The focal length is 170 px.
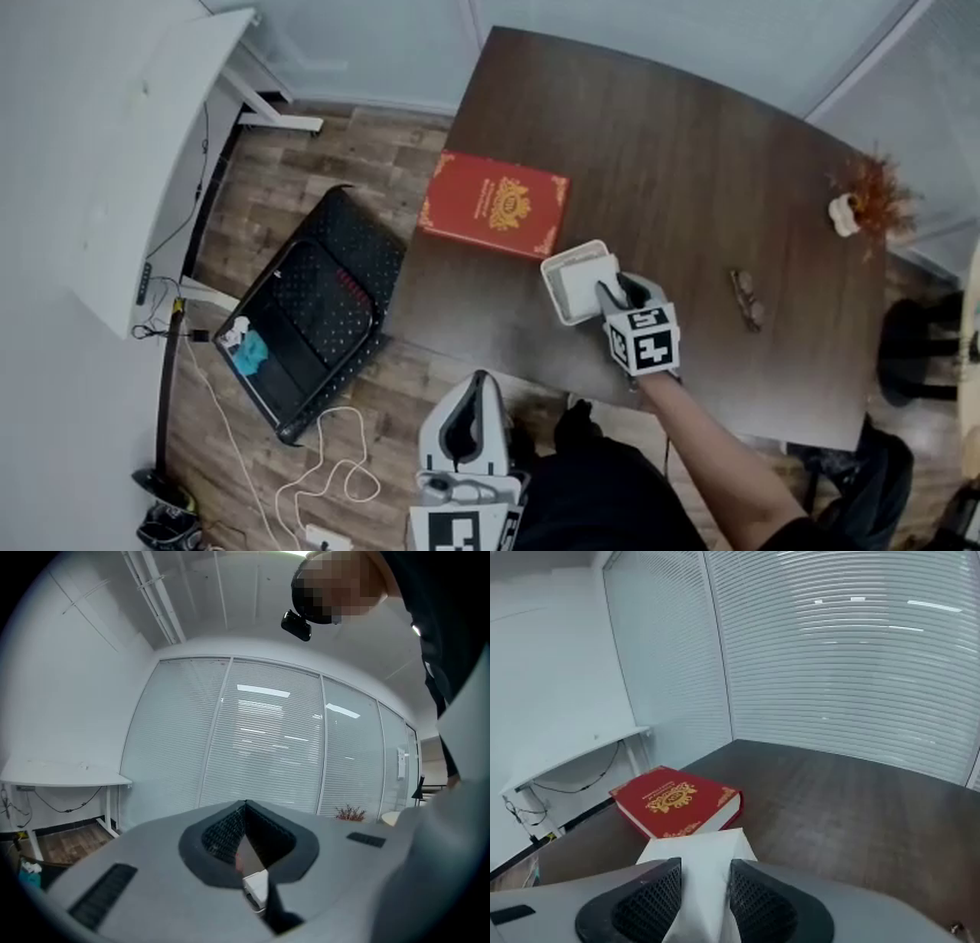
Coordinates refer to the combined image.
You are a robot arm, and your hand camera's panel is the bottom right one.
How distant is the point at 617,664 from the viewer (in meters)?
1.28

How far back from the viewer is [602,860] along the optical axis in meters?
0.21

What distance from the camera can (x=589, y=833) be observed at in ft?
0.89

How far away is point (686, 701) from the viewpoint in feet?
3.39

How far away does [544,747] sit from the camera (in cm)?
90.5

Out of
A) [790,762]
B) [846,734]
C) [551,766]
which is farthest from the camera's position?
[551,766]

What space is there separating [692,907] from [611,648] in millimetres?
1826

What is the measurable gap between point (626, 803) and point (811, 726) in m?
0.68

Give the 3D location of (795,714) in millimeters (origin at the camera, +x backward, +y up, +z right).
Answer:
(-712, 136, 244)

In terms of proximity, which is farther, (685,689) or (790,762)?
(685,689)

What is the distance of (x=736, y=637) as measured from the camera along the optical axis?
0.72 m

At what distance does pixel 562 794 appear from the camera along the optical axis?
0.99m

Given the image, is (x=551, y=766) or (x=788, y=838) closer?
(x=788, y=838)

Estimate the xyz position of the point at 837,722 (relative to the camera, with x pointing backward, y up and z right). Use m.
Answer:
(-0.624, 0.099, 0.381)

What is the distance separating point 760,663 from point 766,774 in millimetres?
487

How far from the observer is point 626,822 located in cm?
31.0

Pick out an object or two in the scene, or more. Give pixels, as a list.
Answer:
- white tissue (696, 928)

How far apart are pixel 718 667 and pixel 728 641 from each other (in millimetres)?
130
